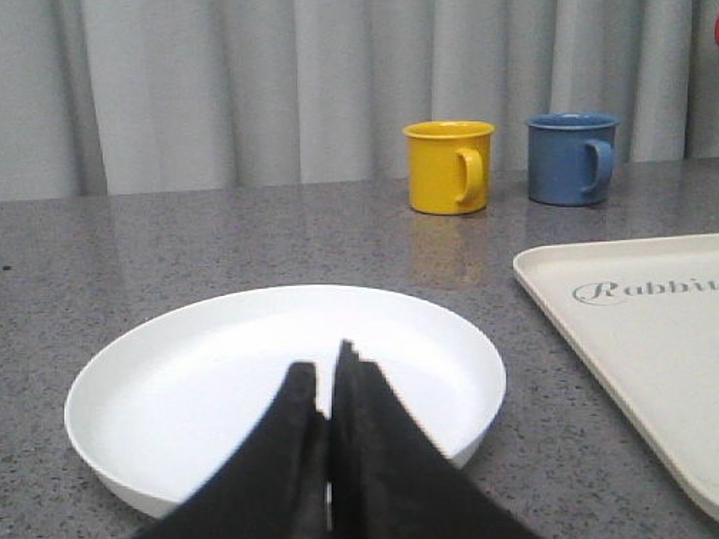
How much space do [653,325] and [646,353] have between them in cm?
3.3

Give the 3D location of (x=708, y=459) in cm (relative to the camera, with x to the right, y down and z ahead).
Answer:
(12.8, 7.0, 26.6)

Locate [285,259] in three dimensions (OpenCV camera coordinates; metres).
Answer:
(-0.054, -0.007, 0.508)

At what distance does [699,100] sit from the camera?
0.747 meters

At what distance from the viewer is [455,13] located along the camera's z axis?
2.252 feet

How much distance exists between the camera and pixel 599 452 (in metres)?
0.276

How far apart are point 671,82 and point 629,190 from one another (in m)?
0.162

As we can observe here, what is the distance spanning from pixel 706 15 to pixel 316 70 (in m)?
0.399

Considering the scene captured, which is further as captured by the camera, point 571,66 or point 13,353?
point 571,66

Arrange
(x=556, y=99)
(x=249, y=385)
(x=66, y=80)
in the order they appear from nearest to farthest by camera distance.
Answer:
(x=249, y=385) < (x=66, y=80) < (x=556, y=99)

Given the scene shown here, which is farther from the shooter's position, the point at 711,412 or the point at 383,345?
the point at 383,345

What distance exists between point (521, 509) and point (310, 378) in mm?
166

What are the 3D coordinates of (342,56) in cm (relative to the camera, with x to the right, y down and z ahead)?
(-1.7, -21.0, 68.6)

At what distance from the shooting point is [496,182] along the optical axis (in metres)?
0.692

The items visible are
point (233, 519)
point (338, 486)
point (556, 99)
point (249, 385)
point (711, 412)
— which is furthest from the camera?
point (556, 99)

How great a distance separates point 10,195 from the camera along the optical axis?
70.0 centimetres

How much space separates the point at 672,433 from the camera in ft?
0.925

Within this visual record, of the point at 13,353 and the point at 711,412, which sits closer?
the point at 711,412

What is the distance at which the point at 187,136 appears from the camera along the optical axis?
69.7cm

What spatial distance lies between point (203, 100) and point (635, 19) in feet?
1.454

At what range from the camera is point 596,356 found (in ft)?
1.122

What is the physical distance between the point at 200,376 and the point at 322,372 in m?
0.059

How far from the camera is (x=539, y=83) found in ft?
2.402
